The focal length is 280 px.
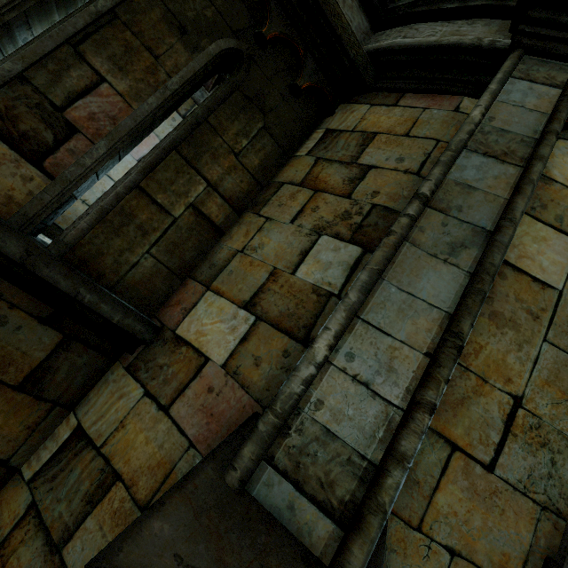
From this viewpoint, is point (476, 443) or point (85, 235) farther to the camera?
point (85, 235)

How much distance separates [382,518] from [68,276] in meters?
2.38

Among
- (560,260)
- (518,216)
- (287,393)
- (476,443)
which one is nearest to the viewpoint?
(287,393)

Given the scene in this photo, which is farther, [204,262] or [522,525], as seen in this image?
[204,262]

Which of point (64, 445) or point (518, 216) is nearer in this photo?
point (518, 216)

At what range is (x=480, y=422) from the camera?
1.68m

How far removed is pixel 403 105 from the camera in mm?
2916

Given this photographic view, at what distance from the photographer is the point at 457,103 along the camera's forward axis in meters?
2.69

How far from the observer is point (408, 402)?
1.44m

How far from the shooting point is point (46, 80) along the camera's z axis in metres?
2.05

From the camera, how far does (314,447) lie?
1.41 m

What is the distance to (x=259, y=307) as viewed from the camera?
2.19m

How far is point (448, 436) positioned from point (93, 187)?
244 inches

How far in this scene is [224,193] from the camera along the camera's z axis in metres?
2.76

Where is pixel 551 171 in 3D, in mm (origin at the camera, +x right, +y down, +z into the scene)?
(2138, -897, 2270)

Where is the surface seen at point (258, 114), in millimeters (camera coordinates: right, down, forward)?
(-256, -1722, 2877)

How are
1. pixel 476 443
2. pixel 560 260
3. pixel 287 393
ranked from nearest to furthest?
pixel 287 393, pixel 476 443, pixel 560 260

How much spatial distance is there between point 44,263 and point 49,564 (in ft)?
5.93

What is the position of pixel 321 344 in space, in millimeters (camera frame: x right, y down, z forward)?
(210, 338, 1581)

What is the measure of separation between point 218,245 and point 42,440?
6.58 feet

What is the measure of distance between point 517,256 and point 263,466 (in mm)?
2175

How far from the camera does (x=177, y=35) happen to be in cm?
246

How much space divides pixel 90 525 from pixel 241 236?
7.36 ft
